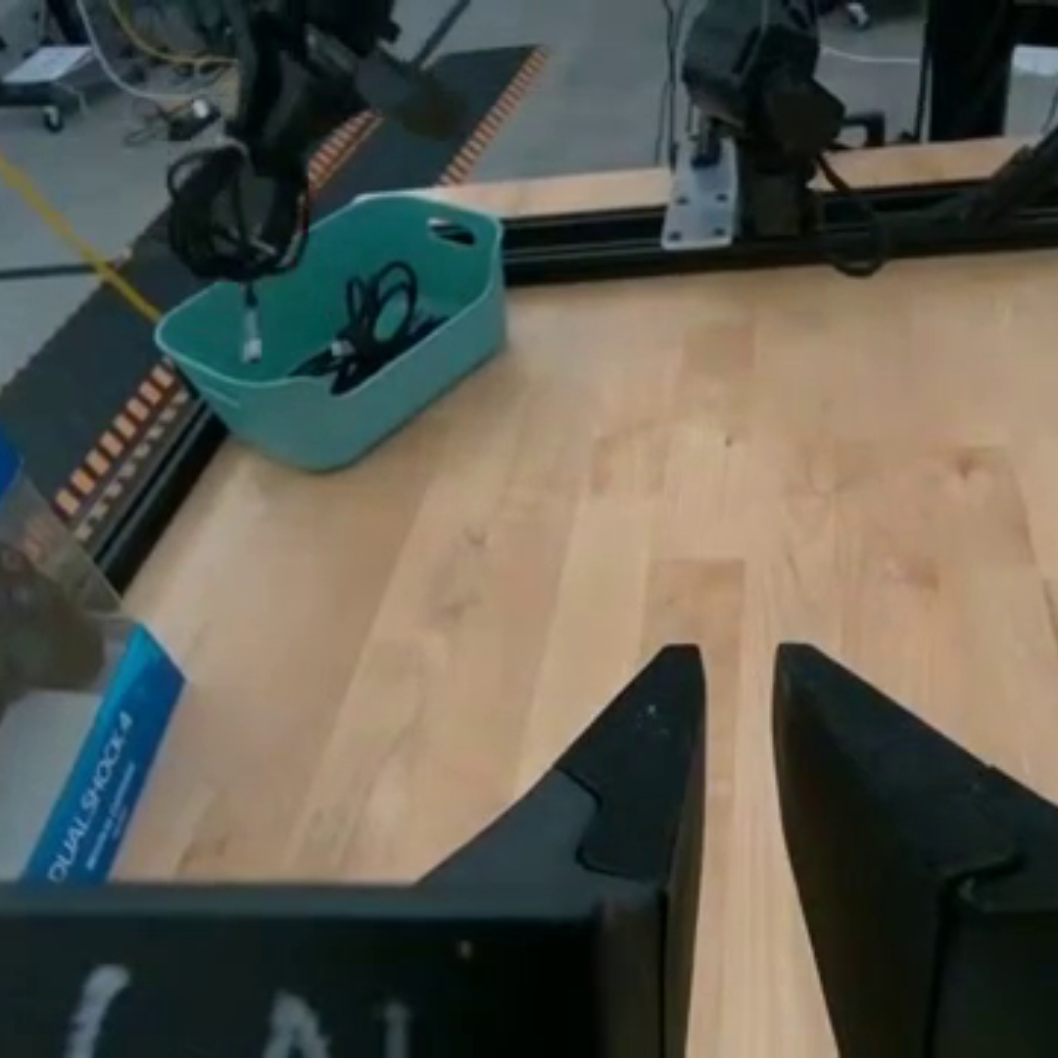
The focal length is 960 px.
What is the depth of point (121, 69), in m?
3.985
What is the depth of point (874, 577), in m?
0.460
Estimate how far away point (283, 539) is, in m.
0.543
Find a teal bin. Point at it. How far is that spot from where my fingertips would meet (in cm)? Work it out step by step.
Where the fingertips would meet: pixel (734, 704), depth ≈ 11.0 cm
Teal bin: pixel (315, 427), depth ≈ 54.9 cm
Forward = object depth - fingertip depth = 54.9 - 11.0 = 43.9 cm
Right of the fingertips ≈ -20.1 cm
Down from the fingertips ≈ -8.3 cm
Total distance = sqrt(forward^2 + right^2 + down^2) = sqrt(43.9^2 + (-20.1)^2 + (-8.3)^2) = 49.0 cm
